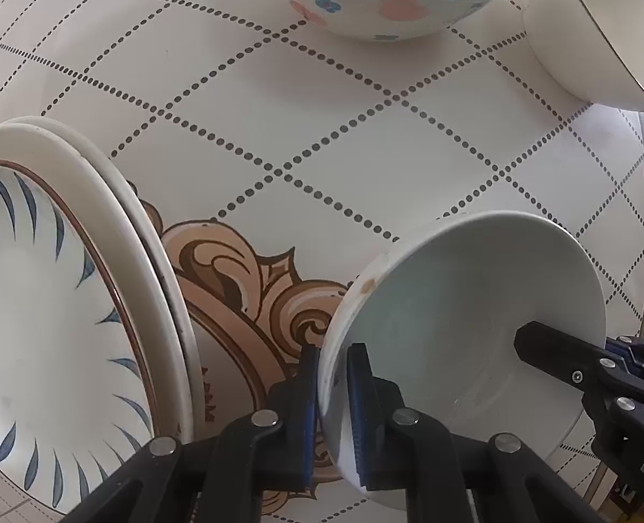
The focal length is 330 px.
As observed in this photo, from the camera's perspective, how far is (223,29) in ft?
0.42

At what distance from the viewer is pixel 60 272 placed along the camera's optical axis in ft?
0.38

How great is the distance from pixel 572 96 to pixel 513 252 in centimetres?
13.3

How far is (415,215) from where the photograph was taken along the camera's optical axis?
144mm

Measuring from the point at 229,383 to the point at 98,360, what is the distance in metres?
0.07

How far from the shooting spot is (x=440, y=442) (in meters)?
0.06

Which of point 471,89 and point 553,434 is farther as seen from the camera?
point 471,89

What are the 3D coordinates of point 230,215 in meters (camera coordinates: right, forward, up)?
(-0.040, 0.138, 0.020)

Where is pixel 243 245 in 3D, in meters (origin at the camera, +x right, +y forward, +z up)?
(-0.034, 0.140, 0.007)

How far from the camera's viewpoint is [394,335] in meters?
0.13

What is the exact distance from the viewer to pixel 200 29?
0.13 metres

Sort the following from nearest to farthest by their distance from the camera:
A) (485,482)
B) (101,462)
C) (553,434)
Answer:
1. (485,482)
2. (553,434)
3. (101,462)

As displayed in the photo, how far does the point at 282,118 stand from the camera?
0.444ft

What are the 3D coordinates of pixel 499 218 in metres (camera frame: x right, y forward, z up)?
(0.055, 0.092, 0.014)

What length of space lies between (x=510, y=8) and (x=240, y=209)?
0.659 ft

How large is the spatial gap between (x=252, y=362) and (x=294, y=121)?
11.1 cm

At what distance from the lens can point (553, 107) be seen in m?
0.14

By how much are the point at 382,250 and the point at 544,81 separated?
0.14 metres

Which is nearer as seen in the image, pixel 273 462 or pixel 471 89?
pixel 273 462

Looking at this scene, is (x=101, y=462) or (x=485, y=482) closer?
(x=485, y=482)

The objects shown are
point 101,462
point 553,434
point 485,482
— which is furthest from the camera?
point 101,462

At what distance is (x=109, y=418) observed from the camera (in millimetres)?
123

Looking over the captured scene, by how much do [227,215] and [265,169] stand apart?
26 millimetres
